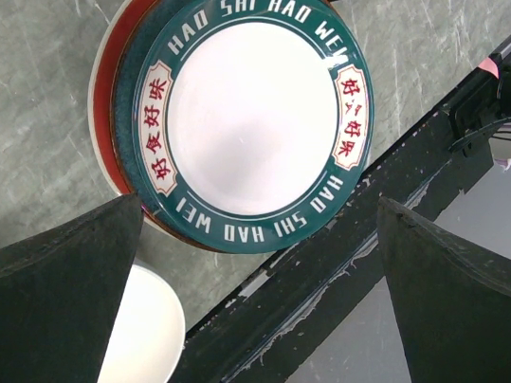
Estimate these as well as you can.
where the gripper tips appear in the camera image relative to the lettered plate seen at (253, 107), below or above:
Below
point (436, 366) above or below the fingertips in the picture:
Below
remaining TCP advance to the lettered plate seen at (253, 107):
14.8 cm
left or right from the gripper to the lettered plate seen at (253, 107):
Left
